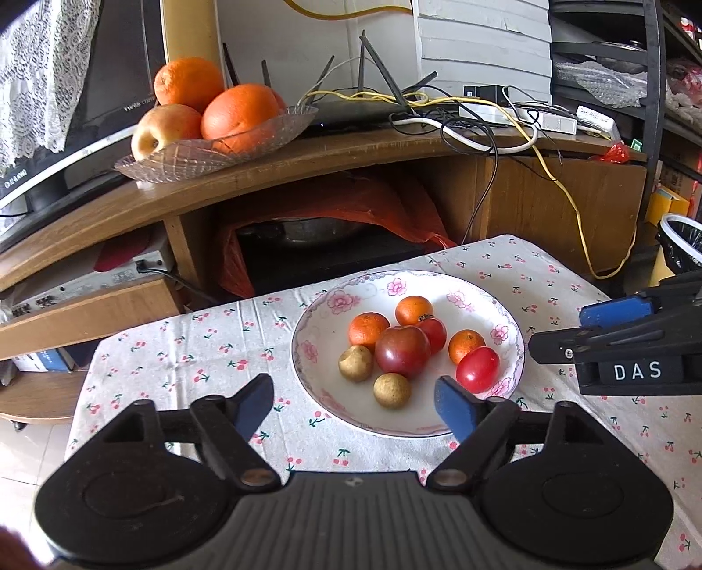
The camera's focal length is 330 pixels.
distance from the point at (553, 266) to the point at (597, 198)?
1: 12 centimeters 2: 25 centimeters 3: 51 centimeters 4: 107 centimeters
2
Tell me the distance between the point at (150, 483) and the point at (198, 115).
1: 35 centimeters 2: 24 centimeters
1
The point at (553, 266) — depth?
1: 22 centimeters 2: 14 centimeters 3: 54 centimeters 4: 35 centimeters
4
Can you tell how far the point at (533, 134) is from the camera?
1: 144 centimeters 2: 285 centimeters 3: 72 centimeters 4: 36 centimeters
4
